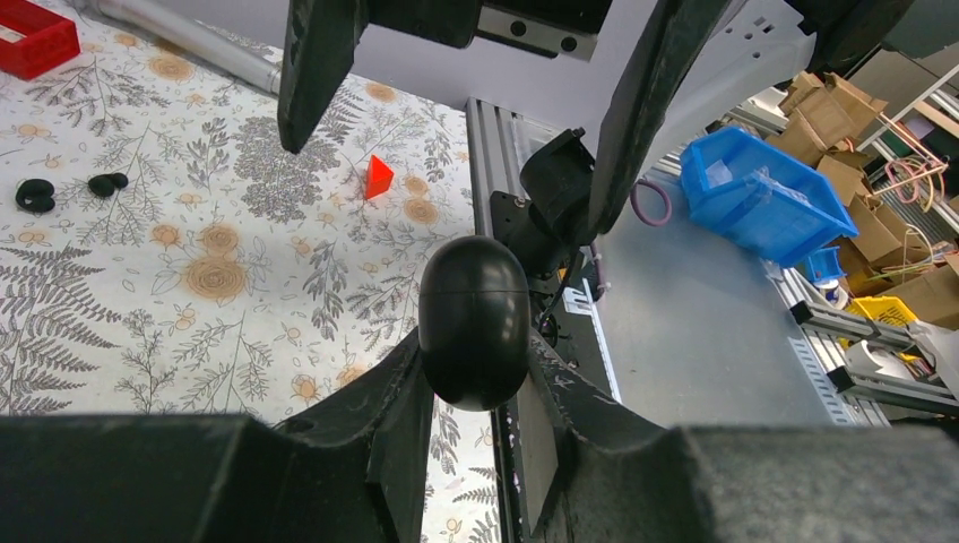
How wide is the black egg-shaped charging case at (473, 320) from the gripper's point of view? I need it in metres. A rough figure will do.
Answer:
About 0.02 metres.
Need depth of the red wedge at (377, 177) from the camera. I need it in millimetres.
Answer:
Its depth is about 507 millimetres.
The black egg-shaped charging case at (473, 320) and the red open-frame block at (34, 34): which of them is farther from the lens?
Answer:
The red open-frame block, by depth.
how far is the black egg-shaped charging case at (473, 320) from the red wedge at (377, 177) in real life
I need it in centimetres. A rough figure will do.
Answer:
Looks like 44 centimetres.
